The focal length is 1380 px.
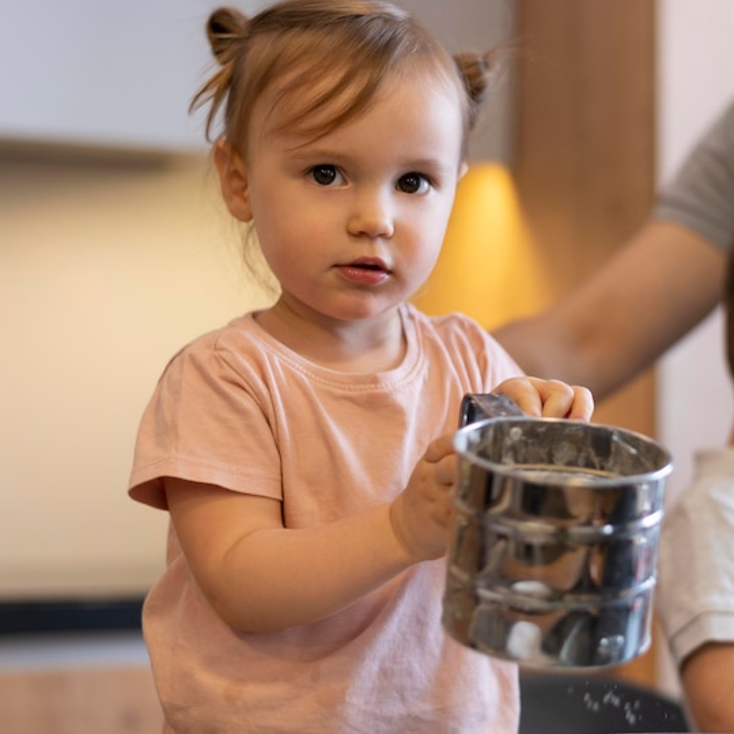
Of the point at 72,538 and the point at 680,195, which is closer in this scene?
the point at 680,195

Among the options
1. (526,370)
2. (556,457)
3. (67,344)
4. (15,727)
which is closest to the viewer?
(556,457)

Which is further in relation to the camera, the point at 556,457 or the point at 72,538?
the point at 72,538

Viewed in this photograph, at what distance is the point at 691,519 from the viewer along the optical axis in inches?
39.7

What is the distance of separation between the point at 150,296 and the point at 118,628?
1.95 feet

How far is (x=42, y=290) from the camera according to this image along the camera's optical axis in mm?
2263

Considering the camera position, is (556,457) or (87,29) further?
(87,29)

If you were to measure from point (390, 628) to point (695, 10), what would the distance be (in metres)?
1.42

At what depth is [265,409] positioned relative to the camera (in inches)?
27.9

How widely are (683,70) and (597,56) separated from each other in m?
0.16

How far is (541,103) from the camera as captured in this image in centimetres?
215

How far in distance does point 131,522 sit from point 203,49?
31.6 inches

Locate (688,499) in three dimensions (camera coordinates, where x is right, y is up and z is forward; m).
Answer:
(0.24, -0.10, 1.03)

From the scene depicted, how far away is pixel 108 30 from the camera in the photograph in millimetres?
1943

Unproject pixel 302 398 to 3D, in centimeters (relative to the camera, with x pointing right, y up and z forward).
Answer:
(-3, -2, 72)

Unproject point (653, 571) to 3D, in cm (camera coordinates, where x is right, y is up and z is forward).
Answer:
(10, -7, 49)

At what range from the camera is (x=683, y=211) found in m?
1.41

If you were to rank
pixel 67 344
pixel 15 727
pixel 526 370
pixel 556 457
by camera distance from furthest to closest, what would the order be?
pixel 67 344
pixel 15 727
pixel 526 370
pixel 556 457

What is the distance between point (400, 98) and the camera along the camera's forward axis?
0.69 m

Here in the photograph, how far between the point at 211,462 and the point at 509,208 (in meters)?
1.64

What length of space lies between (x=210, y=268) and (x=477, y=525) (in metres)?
1.90

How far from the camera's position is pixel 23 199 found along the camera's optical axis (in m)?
2.25

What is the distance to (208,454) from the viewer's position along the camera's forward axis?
68 centimetres
